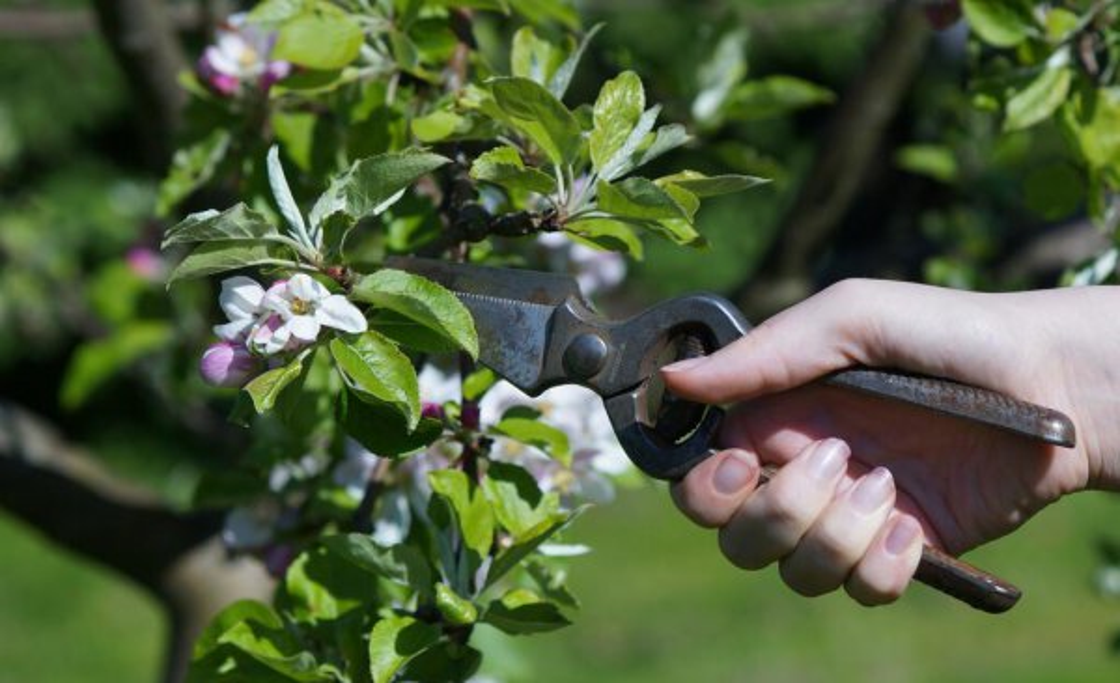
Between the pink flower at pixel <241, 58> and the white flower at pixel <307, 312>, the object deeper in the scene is the pink flower.
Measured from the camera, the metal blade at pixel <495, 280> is 71.6 centimeters away.
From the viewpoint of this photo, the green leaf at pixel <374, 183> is 64.8 centimeters away.
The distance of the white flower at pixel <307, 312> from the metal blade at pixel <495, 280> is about 8.4 centimeters.
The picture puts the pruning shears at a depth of 72.7 centimeters.
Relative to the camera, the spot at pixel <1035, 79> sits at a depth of 80.4 centimeters.
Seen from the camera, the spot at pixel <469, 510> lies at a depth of 71.3 centimeters.
